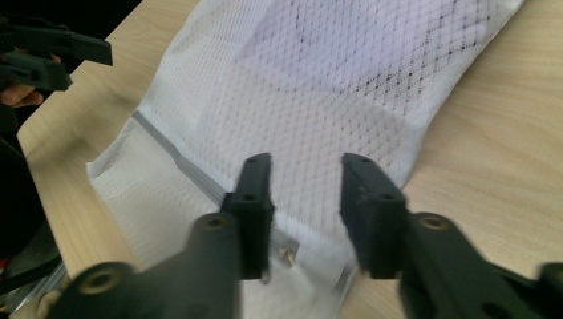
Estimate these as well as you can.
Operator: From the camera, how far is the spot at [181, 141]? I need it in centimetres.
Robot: Maybe 26.4 centimetres.
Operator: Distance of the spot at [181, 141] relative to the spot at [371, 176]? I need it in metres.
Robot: That's roughly 0.216 metres.
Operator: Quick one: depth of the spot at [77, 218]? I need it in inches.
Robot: Its depth is about 11.5 inches.
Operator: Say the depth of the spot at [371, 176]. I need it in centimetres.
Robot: The depth is 8.4 centimetres.
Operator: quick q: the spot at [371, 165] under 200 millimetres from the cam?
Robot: yes
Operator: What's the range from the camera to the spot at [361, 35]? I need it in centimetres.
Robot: Approximately 19.5 centimetres.
